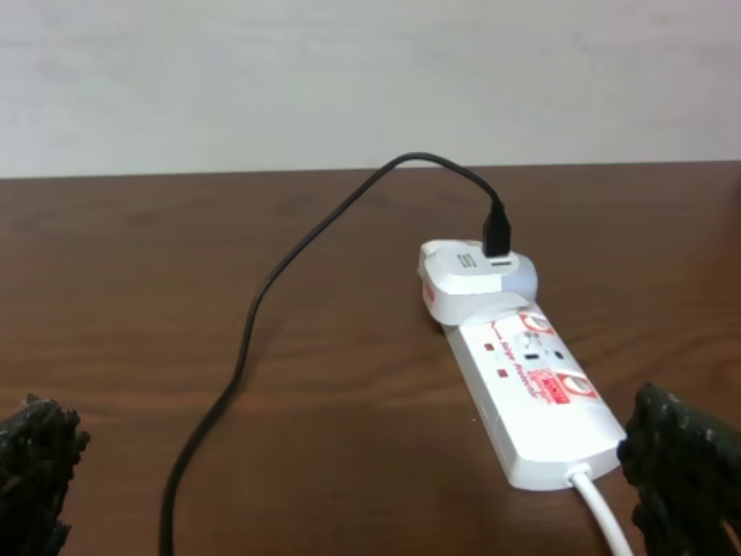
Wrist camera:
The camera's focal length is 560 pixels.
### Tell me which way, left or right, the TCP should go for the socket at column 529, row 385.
right

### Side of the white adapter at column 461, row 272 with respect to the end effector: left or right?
right

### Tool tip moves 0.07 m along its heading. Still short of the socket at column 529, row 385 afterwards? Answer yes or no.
yes

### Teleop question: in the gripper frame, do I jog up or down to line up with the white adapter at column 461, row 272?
down

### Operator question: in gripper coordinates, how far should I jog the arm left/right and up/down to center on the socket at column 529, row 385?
right by 0.105 m and down by 0.124 m

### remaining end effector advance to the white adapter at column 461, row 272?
0.237 m

